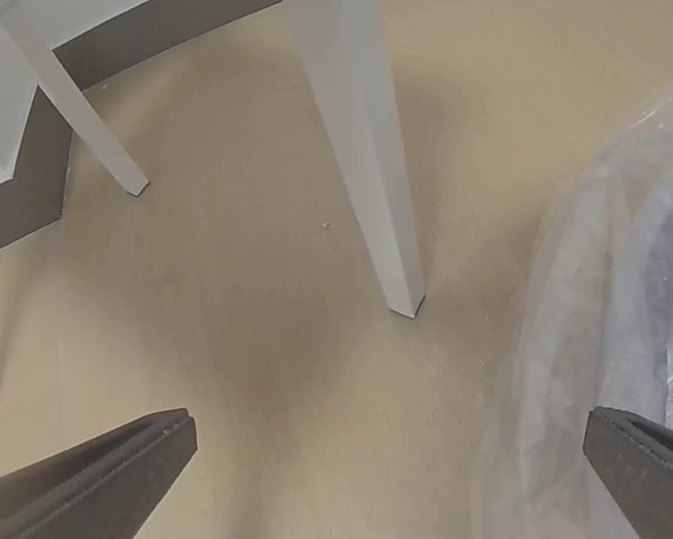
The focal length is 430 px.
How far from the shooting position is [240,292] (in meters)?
0.428

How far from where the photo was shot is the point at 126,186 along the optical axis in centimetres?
50.4

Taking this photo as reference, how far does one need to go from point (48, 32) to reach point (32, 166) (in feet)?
0.859

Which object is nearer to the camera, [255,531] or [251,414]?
[255,531]

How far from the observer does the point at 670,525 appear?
5.9 cm

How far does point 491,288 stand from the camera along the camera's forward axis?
1.218 ft

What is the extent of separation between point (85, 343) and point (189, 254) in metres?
0.151

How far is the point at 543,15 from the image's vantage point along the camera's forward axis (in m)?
0.510

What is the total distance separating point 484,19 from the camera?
52.9cm

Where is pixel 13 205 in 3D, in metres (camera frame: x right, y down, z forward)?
(-0.419, -0.068, 0.489)

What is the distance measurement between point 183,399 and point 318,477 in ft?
0.472

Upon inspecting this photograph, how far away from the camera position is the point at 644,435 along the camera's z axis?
0.072 meters

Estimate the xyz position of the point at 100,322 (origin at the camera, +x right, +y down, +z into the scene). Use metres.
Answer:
(-0.258, 0.062, 0.450)

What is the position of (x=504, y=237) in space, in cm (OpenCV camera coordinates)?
(15.8, -2.8, 38.8)

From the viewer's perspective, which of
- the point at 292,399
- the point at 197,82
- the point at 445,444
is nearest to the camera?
the point at 445,444

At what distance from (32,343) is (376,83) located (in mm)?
505

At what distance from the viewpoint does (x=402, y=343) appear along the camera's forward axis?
370mm

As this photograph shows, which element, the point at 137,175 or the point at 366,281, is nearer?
the point at 366,281

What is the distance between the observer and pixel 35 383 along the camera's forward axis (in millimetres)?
435

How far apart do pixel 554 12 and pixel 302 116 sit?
404 millimetres

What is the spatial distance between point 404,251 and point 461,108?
0.910ft

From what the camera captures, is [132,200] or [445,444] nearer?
[445,444]

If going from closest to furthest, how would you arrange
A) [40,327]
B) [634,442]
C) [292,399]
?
1. [634,442]
2. [292,399]
3. [40,327]
